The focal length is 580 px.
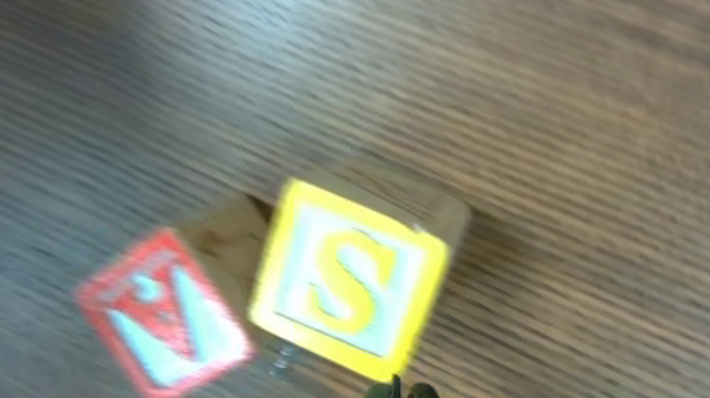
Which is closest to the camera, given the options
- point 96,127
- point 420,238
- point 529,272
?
point 420,238

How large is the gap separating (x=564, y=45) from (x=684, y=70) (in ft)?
0.07

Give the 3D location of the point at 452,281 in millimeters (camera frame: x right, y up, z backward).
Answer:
(22, -18, -126)

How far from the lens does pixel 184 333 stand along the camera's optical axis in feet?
0.37

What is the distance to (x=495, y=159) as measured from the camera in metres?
0.12

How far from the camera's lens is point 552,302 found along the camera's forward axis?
120 millimetres

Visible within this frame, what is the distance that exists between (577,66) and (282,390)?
0.337ft

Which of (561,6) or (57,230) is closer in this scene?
(561,6)

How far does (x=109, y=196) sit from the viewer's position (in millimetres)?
149

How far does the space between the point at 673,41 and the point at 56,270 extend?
15.7 cm

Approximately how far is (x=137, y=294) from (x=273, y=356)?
0.138 ft

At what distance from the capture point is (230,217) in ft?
0.42

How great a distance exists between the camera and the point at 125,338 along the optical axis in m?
0.12

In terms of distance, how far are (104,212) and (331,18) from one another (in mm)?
77

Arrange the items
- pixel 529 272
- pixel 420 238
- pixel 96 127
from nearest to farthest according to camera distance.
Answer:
pixel 420 238 → pixel 529 272 → pixel 96 127

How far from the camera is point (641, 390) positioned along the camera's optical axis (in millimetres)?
118

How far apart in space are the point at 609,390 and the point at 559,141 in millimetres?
55

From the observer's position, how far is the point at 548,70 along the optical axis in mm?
110

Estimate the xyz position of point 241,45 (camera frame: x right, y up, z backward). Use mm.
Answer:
(-25, 34, -129)

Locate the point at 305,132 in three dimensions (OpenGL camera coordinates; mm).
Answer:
(-11, 15, -129)

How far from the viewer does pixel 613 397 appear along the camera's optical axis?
4.74 inches

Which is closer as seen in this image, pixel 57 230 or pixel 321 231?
pixel 321 231
